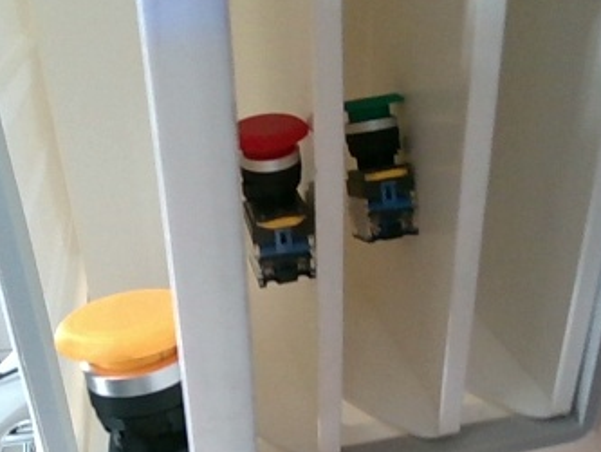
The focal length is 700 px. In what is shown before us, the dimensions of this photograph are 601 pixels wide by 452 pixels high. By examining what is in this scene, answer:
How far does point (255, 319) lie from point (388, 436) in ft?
0.327

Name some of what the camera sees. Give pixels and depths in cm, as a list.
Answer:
- green-capped button (376, 167): 38.6 cm
- white rim bar (183, 221): 11.1 cm
- red-capped button (275, 205): 33.3 cm

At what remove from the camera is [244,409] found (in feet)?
0.406

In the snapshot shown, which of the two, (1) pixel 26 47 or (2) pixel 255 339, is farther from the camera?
(2) pixel 255 339

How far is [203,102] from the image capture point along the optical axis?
106 mm

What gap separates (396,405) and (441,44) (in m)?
0.194

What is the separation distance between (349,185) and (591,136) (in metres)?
0.123

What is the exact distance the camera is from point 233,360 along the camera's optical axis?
12.0cm

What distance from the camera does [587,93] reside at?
0.333 metres

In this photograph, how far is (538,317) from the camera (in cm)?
38.7

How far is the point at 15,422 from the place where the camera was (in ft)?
1.996

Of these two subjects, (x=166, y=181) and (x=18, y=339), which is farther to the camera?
(x=18, y=339)

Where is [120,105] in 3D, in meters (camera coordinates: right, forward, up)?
(-0.088, 0.344, 0.058)

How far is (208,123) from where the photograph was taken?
0.107 meters

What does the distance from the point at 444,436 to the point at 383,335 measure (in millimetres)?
85

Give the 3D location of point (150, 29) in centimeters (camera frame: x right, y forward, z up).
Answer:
(-2.1, 10.2, 2.8)

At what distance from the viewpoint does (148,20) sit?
102 millimetres

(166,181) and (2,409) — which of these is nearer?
(166,181)
